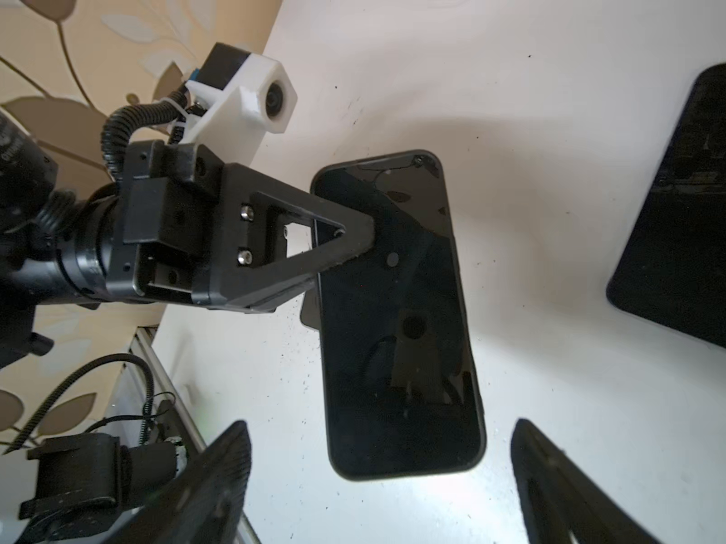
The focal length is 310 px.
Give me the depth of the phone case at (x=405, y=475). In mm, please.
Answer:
about 140 millimeters
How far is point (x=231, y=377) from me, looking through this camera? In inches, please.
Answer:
about 16.3 inches
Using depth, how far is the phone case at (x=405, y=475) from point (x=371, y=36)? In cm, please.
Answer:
about 44.5 centimeters
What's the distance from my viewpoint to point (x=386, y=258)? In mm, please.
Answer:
about 157 millimeters
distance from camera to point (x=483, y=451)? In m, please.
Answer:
about 0.136 meters
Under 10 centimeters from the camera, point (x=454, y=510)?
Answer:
no
